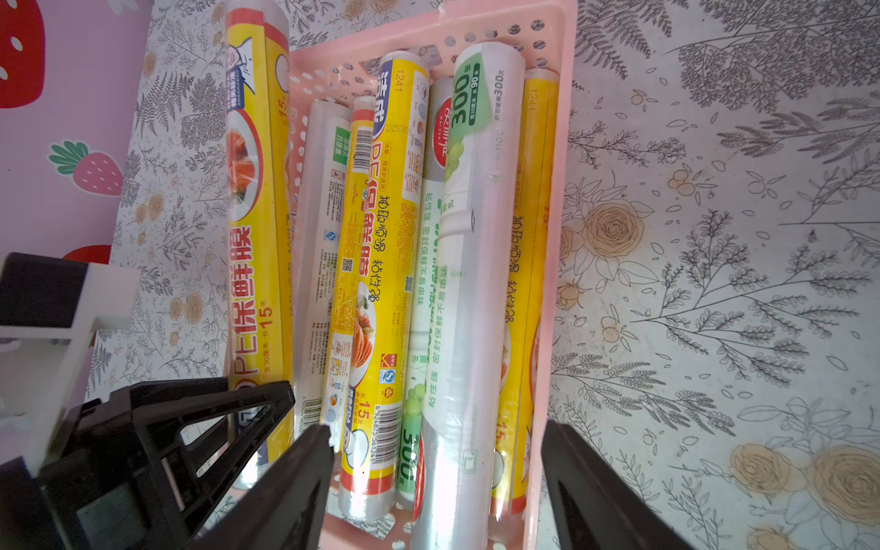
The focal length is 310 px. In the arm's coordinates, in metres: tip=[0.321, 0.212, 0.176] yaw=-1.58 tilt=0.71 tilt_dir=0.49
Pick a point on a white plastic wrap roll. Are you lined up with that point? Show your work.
White plastic wrap roll: pixel (453, 484)
Spot straight below the gripper: (502, 382)
Offset right in the picture ~ -0.027 m
Offset up in the picture ~ -0.054 m
Picture right, in the arm's axes = (cos(yaw), sin(yaw)) = (cos(-1.58), sin(-1.58)) = (-0.009, -1.000)
Picture up, in the arm's axes = (-sin(yaw), cos(yaw)) = (1.000, -0.009)
Move = offset right * picture right + offset up * picture up = -0.027 * (-0.009, -1.000) + (-0.054) * (1.000, -0.009) = (-0.054, 0.027) m
New position = tip + move = (0.321, 0.212) + (-0.054, 0.027) = (0.267, 0.239) m
Distance to move = sqrt((-0.054)**2 + 0.027**2) = 0.060 m
Lined up (within 0.02 m)? 0.060 >= 0.02, so no
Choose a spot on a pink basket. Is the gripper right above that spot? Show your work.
Pink basket: pixel (331, 67)
Spot straight below the gripper: (502, 382)
Offset right in the picture ~ -0.136 m
Offset up in the picture ~ 0.235 m
Picture right, in the arm's axes = (cos(yaw), sin(yaw)) = (cos(-1.58), sin(-1.58)) = (-0.009, -1.000)
Picture up, in the arm's axes = (-sin(yaw), cos(yaw)) = (1.000, -0.009)
Move = offset right * picture right + offset up * picture up = -0.136 * (-0.009, -1.000) + 0.235 * (1.000, -0.009) = (0.236, 0.134) m
New position = tip + move = (0.321, 0.212) + (0.236, 0.134) = (0.557, 0.346) m
Distance to move = sqrt(0.236**2 + 0.134**2) = 0.271 m
Lined up (within 0.02 m)? 0.271 >= 0.02, so no
